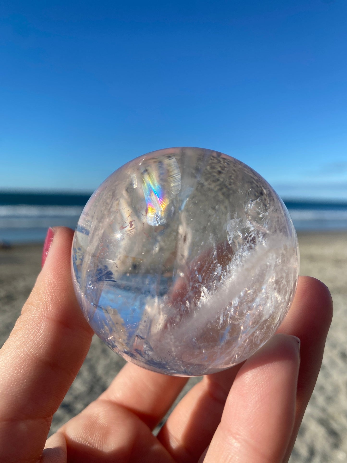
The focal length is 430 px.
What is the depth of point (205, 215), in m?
0.113
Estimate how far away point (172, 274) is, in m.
0.111
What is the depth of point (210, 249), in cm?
11.3
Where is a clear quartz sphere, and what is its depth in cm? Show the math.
Pixel: (184, 260)
Endpoints: (162, 149), (207, 373)
Apparent size = sqrt((207 - 162)**2 + (373 - 149)**2) = 228 px
Real size ~ 6.2 cm
Depth = focal length * real size / apparent size = 430 * 6.2 / 228 = 11.7 cm
